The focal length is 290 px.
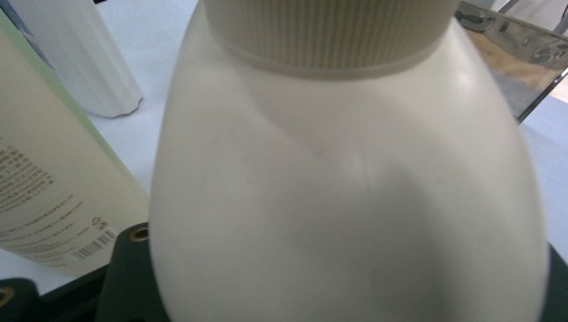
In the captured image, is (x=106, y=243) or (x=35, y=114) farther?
(x=106, y=243)

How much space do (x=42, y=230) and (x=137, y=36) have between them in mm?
310

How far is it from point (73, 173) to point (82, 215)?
28 mm

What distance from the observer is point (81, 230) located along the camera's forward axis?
162 millimetres

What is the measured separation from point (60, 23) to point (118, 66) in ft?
0.171

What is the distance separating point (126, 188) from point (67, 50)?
132mm

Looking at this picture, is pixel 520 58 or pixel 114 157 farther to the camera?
pixel 520 58

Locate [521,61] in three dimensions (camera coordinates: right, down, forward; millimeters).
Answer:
(205, -86, 249)

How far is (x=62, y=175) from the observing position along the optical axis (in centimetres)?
13.9

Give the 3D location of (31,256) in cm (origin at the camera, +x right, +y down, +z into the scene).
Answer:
(-14.2, 5.4, 16.3)

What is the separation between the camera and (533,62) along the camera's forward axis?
0.243 meters

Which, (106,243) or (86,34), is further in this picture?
(86,34)

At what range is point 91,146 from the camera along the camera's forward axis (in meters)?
0.156

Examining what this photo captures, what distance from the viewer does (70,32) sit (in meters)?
0.222

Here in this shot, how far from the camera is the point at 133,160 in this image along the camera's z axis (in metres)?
0.258

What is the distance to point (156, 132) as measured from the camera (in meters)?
0.277

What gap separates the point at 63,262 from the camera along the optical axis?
0.174m

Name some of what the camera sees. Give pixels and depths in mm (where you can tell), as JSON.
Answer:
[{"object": "cream bottle", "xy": [348, 201]}, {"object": "white bottle", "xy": [82, 55], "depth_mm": 235}]
